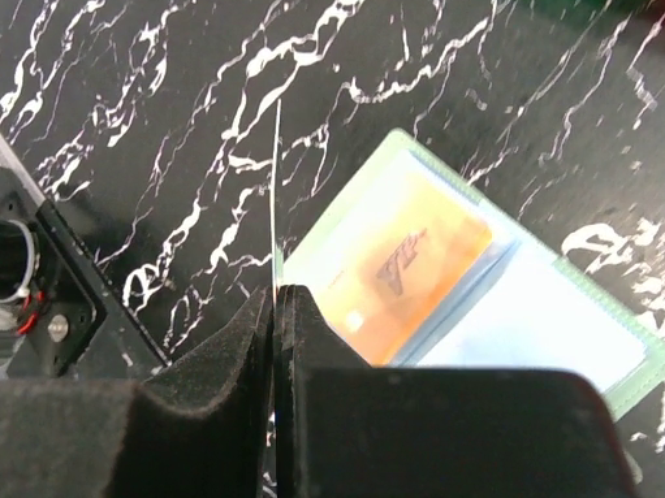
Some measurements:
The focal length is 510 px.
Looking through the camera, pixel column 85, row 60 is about 15.8 inches away.
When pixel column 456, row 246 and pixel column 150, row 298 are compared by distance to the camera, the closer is pixel column 456, row 246.
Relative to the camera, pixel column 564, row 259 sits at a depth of 8.9 inches.
